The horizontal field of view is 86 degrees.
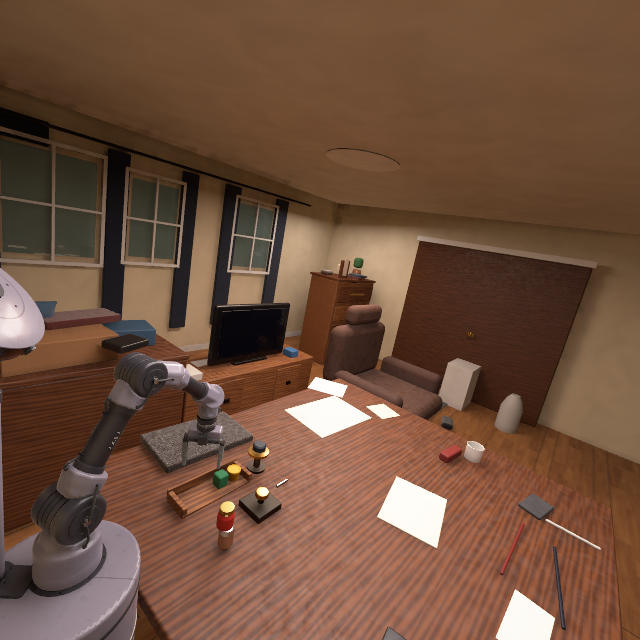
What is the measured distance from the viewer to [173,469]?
1544mm

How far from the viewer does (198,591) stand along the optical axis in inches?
42.24

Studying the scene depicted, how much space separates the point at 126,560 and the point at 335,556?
0.732m

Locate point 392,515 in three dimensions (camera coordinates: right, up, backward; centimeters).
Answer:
(32.3, -87.0, -152.7)

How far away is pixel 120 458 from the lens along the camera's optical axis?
1567 millimetres

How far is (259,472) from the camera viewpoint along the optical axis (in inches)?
64.45

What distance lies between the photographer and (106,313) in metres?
2.423

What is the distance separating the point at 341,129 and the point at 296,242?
12.609 feet

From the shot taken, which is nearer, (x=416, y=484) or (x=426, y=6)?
(x=426, y=6)

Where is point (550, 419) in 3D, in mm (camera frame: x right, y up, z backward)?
(3227, -1393, -4803)

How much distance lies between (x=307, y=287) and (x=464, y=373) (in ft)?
10.957

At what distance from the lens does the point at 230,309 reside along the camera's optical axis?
3.203 metres

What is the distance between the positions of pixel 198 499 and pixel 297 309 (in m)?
5.419

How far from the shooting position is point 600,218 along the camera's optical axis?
364.6 cm

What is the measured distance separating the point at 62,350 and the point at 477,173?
3230 millimetres

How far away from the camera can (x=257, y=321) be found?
3.495 metres

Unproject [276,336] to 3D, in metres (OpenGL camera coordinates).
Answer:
(-0.479, -0.182, -3.781)

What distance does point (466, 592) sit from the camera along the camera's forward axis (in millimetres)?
1239

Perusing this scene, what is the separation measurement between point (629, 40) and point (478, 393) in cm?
474.2

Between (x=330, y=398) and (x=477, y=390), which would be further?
(x=477, y=390)

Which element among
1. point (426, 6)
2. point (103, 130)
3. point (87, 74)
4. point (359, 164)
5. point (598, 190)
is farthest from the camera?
point (103, 130)

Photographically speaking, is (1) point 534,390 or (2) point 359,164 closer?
(2) point 359,164

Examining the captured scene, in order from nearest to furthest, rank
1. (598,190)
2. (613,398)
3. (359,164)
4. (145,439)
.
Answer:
(145,439) → (598,190) → (359,164) → (613,398)
